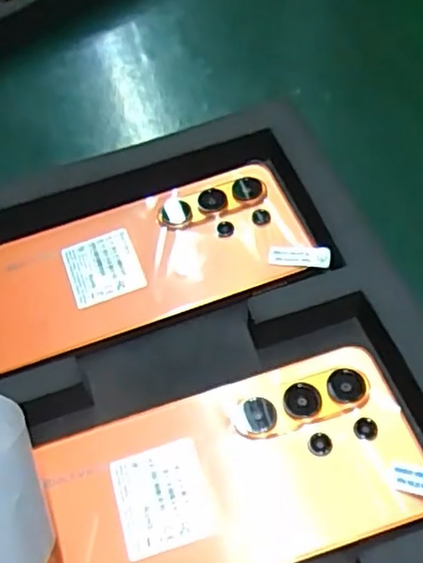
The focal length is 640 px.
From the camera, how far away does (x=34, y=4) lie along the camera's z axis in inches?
22.58

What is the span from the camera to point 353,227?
0.307m

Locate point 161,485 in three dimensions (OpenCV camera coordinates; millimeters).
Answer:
(-20, 82, 255)

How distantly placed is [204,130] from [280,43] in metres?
0.224

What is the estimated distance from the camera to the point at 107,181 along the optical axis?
34.3 centimetres

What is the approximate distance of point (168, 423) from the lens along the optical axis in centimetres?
27.1

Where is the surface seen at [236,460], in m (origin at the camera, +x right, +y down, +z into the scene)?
(0.010, 0.073, 0.260)

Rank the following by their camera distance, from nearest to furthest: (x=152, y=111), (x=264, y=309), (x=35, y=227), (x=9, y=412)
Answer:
(x=9, y=412) → (x=264, y=309) → (x=35, y=227) → (x=152, y=111)

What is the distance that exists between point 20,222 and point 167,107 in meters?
0.224

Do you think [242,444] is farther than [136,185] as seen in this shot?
No

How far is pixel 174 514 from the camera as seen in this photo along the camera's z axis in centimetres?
24.9

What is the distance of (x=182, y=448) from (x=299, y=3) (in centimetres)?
44.2

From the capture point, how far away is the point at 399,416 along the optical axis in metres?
0.264

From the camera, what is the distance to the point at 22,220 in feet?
1.105

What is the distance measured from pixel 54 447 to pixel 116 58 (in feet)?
1.268

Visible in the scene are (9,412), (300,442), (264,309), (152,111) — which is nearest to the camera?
(9,412)

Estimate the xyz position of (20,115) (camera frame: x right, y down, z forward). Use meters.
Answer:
(-0.158, -0.137, 0.529)

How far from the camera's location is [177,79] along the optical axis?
1.754 ft

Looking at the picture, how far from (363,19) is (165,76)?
17.1cm

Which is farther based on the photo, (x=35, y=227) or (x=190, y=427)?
(x=35, y=227)

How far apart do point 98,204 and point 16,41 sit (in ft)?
0.968

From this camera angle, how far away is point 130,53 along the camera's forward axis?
55.2 centimetres

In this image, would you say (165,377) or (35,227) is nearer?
(165,377)
